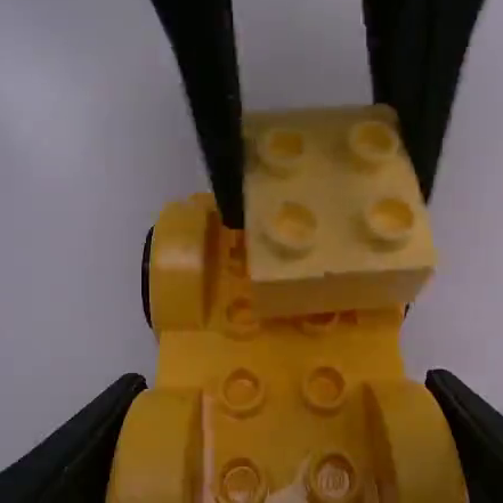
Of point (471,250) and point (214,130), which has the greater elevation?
point (214,130)
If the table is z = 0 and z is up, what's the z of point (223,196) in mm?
47
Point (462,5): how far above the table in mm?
78
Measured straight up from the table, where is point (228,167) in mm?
53
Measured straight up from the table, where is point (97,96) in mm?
0
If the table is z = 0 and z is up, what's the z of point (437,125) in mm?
59
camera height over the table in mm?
110
